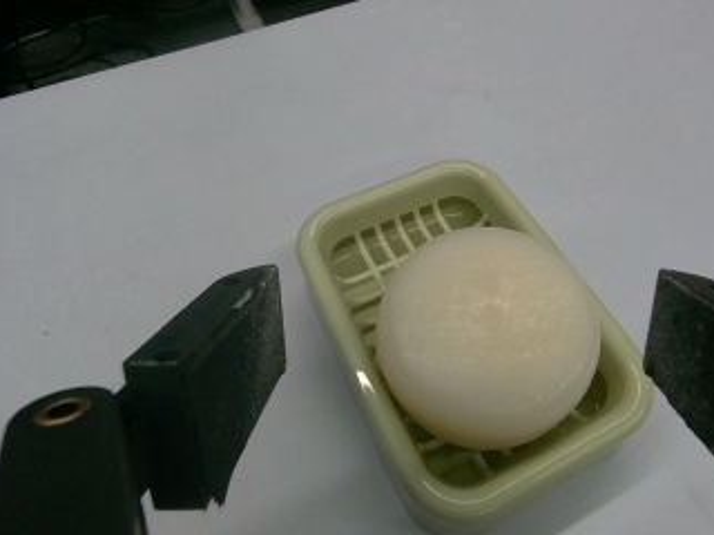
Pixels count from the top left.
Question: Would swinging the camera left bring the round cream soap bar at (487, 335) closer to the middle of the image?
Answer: no

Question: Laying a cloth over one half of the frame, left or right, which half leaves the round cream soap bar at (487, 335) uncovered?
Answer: left

